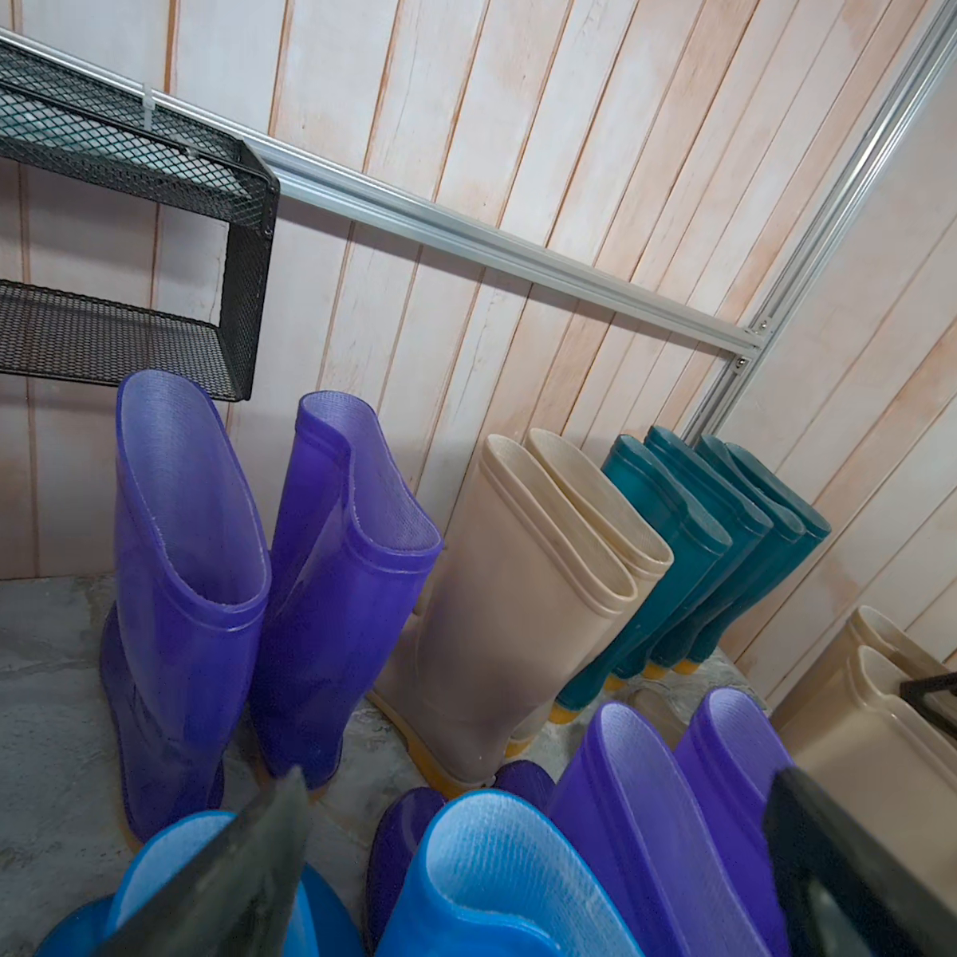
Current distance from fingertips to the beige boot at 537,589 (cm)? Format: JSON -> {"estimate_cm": 26.4}
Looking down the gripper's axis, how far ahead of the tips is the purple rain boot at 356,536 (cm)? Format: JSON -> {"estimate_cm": 17.3}
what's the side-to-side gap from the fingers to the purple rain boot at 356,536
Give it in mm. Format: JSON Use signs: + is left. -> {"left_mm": 93}
